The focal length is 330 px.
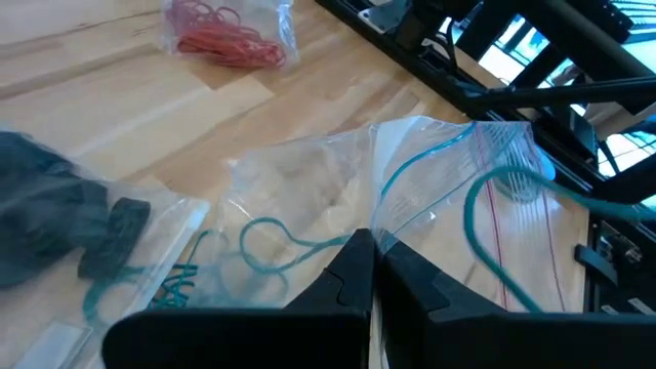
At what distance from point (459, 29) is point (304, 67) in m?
0.514

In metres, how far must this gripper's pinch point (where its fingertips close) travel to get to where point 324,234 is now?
0.164

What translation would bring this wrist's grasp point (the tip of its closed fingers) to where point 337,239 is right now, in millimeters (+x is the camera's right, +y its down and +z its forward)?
(-5, 23, 160)

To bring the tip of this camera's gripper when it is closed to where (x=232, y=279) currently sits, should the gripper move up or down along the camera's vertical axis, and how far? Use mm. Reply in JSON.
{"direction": "down", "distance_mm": 49}

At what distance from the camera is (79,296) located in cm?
20.2

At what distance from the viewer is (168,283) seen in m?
0.226

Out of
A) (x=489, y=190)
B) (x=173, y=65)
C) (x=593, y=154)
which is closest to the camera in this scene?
(x=173, y=65)

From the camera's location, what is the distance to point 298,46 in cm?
43.8

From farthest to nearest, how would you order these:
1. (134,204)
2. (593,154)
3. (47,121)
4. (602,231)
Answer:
(593,154)
(602,231)
(47,121)
(134,204)

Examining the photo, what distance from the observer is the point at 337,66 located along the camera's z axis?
0.445 meters

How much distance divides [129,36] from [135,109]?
10.3 cm

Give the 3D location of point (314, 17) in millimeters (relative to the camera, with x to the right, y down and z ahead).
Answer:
(-26, -252, 492)

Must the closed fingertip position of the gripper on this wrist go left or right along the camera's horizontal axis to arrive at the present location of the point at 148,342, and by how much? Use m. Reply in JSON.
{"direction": "left", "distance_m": 0.029}

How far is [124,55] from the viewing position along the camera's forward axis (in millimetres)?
323

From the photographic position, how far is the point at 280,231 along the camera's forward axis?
0.897 ft

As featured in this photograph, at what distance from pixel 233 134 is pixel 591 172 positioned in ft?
1.639

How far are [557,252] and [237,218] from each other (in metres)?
0.370

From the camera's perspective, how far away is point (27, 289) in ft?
0.638

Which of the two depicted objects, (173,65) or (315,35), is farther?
(315,35)

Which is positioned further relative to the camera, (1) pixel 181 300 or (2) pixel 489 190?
(2) pixel 489 190

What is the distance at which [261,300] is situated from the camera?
0.243 m

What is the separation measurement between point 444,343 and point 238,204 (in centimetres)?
24.9

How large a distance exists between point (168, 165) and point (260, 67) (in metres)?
0.173

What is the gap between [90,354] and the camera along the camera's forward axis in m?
0.188

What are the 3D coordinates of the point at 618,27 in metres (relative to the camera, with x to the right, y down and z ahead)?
(0.477, -0.266, 0.546)

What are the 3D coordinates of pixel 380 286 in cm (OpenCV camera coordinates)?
(1.3, 2.5, 8.4)

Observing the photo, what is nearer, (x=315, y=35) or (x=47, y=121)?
(x=47, y=121)
